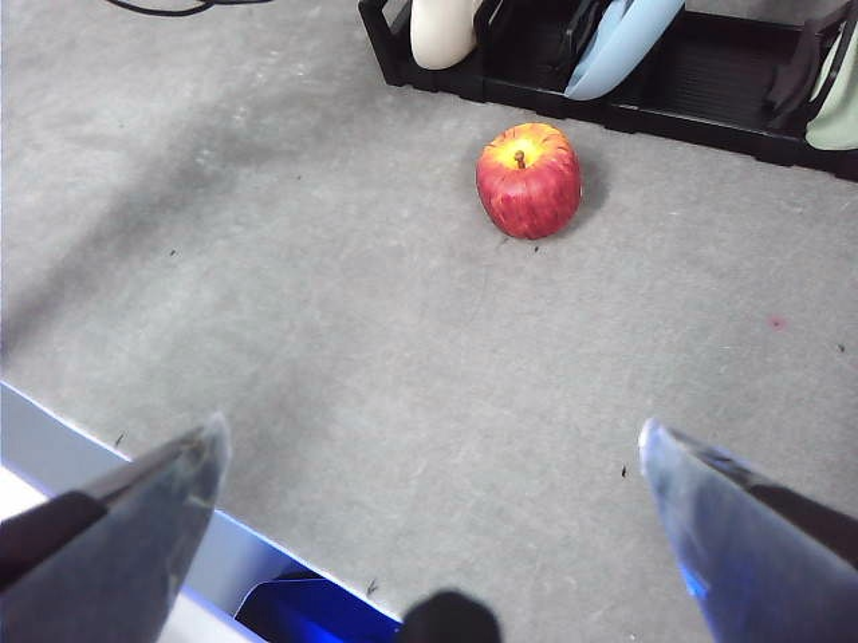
Operator: how far forward along the gripper's axis is the apple @ (530, 180) relative to the finger tips
(1) 13.8 cm (2) 3.5 cm (3) 6.9 cm (4) 27.3 cm
Robot: (4) 27.3 cm
Operator: Need the vertical delta between the gripper's pointing axis and the apple @ (530, 180) in tool coordinates. (in cm)
Robot: 1.6 cm up
Operator: Is the separation between the rack @ (697, 79) and the tool tip below 63 cm?
(1) No (2) Yes
Robot: (2) Yes
Operator: From the wrist camera view, is the apple @ (530, 180) on the gripper's left side?
(1) No (2) Yes
Robot: (1) No
